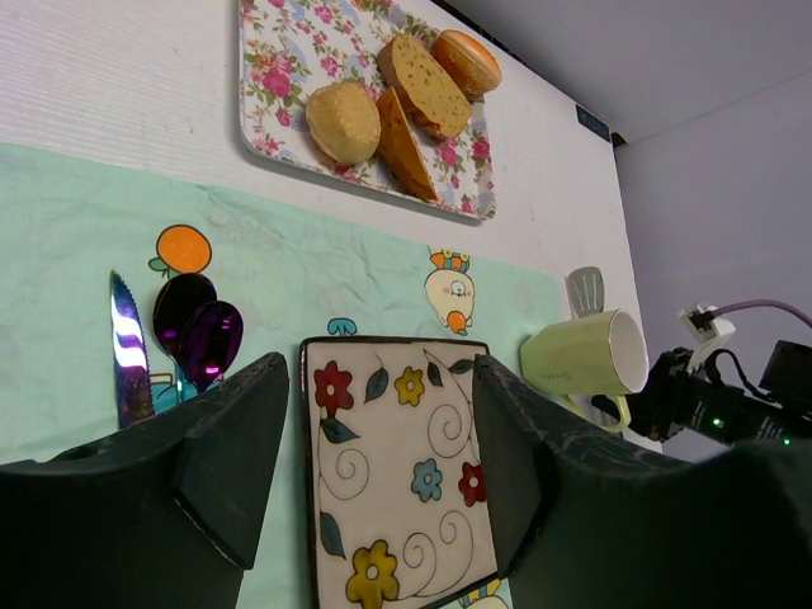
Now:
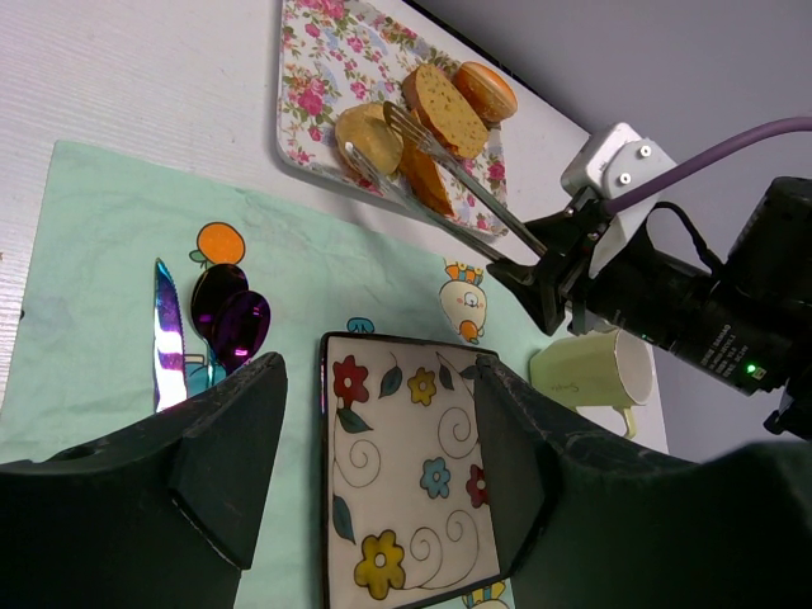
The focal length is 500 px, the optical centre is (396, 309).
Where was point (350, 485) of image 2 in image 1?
[338, 498]
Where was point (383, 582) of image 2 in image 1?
[377, 595]
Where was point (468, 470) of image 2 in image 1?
[460, 468]
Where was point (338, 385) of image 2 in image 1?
[320, 393]
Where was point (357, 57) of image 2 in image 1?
[326, 29]
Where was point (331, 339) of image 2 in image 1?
[311, 345]
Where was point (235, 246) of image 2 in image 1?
[200, 251]
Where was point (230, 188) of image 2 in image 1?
[191, 185]
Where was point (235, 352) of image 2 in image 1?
[205, 369]
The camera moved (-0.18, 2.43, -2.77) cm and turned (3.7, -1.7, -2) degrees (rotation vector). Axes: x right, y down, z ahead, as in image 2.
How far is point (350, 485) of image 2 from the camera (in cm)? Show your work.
Match in image 1: (338, 498)
Lens distortion: small
Without the rotation = (338, 498) rotated by (-3.7, 1.7, 2) degrees = (344, 533)
Parallax in y = 533 - 485 = 48 px
Pixels from centre = 533 - 309 = 224 px
Depth = (focal length × move down - pixels from centre × move ahead) / parallax = (500 × 2.43 - 224 × (-2.77)) / 48 = (1215 - (-620.48)) / 48 = 1835.48 / 48 = 38.2 cm
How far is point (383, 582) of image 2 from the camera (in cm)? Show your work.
Match in image 1: (377, 595)
Lens distortion: small
Without the rotation = (377, 595) rotated by (-3.7, 1.7, 2) degrees = (380, 639)
Parallax in y = 639 - 582 = 57 px
Pixels from centre = 639 - 309 = 330 px
Depth = (focal length × move down - pixels from centre × move ahead) / parallax = (500 × 2.43 - 330 × (-2.77)) / 57 = (1215 - (-914.1)) / 57 = 2129.1 / 57 = 37.4 cm
